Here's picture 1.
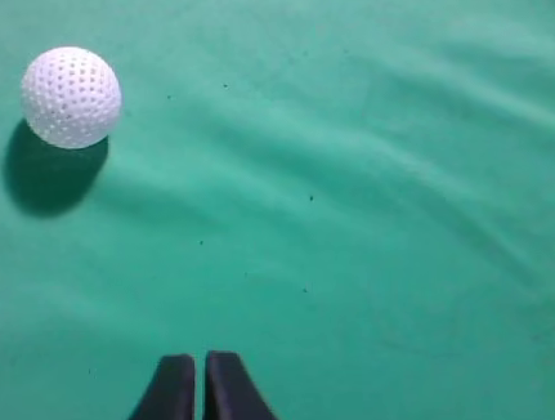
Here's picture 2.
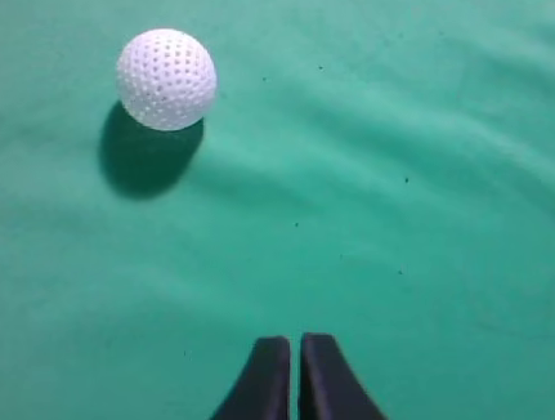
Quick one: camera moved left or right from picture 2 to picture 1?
right

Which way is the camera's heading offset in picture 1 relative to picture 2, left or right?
right

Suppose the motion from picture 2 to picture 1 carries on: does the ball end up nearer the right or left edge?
left

